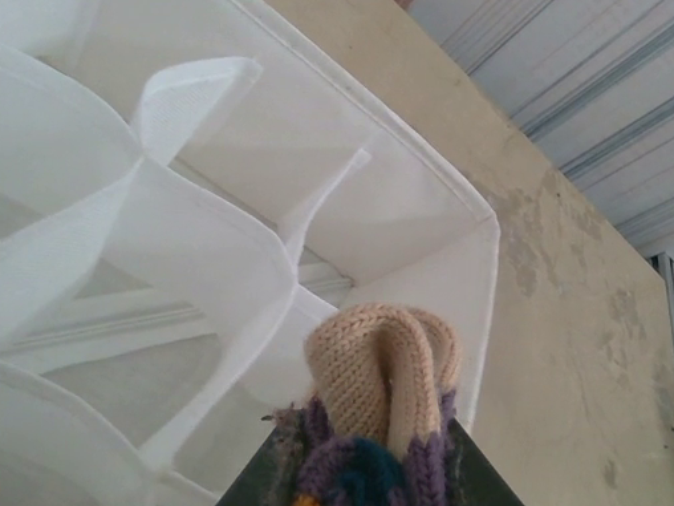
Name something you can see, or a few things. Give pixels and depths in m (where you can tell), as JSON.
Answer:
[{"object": "soft white dividers", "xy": [210, 225]}, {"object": "white fabric grid-compartment box", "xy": [469, 271], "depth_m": 0.229}]

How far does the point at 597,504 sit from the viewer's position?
362mm

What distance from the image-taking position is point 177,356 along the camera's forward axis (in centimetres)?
23.0

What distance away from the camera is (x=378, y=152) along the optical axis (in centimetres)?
23.2

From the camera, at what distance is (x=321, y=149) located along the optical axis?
235 millimetres

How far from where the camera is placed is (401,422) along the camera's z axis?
0.072 m

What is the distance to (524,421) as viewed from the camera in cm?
35.5

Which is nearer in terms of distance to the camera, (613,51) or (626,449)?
(626,449)

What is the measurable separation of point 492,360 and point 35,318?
0.931ft

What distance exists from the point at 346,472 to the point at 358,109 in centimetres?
18.0

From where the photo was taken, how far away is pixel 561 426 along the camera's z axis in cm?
37.7

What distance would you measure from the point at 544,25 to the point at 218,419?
20.34 inches

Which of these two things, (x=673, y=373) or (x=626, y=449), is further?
(x=673, y=373)

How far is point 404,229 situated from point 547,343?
0.743 ft

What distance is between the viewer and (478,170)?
469mm

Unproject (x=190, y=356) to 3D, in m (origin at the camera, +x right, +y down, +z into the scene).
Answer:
(-0.066, 0.046, 0.234)

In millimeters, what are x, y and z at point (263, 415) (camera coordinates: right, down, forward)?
(-34, 76, 243)

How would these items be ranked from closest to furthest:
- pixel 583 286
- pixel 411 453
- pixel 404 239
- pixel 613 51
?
pixel 411 453 → pixel 404 239 → pixel 583 286 → pixel 613 51
